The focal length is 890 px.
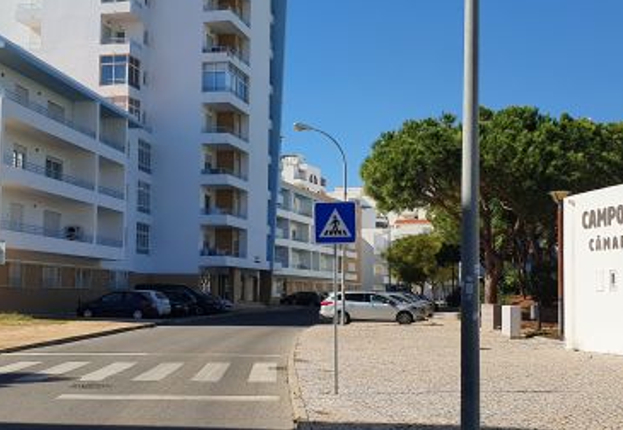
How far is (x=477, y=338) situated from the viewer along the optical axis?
24.7 ft

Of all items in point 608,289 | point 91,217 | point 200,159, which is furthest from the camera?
point 200,159

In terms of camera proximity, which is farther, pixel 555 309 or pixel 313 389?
pixel 555 309

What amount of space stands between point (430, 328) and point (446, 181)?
8140 millimetres

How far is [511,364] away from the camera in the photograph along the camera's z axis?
18.1 m

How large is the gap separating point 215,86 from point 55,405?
53004 mm

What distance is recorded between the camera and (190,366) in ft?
61.3

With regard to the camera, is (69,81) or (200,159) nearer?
(69,81)

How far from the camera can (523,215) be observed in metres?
40.2

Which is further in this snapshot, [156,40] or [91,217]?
[156,40]

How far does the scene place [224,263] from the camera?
64327 millimetres

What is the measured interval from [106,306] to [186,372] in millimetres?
26794

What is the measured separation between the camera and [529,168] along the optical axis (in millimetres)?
38038

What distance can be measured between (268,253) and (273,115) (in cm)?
1188

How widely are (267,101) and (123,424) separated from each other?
63.1 m

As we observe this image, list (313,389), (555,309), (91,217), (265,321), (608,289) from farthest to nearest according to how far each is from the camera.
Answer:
(91,217) > (265,321) > (555,309) > (608,289) > (313,389)

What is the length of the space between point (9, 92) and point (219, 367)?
28183mm

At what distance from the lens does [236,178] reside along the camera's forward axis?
6587 cm

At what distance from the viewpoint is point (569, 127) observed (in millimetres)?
40086

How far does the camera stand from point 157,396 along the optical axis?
44.3ft

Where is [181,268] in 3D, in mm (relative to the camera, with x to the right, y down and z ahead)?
(-9217, 3825, 63730)

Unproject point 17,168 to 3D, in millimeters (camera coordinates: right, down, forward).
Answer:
(-13911, -2226, 42634)

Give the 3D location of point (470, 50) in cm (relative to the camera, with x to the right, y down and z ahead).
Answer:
(141, -146, 788)
